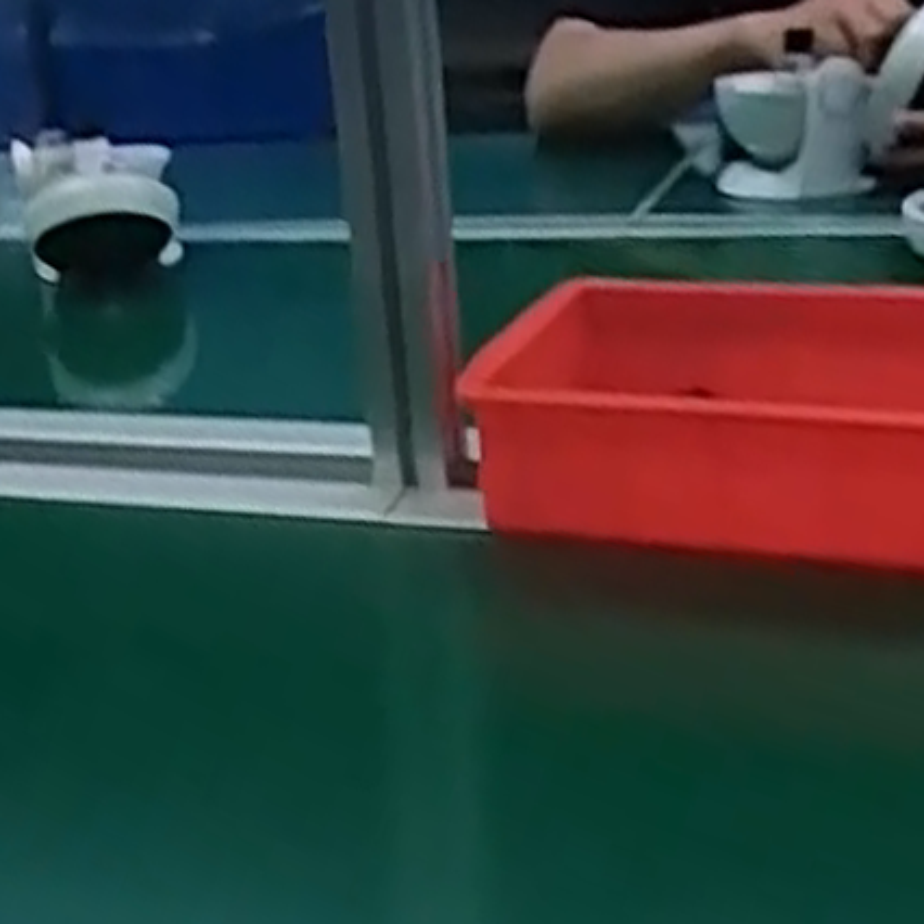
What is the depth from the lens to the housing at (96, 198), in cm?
125.4
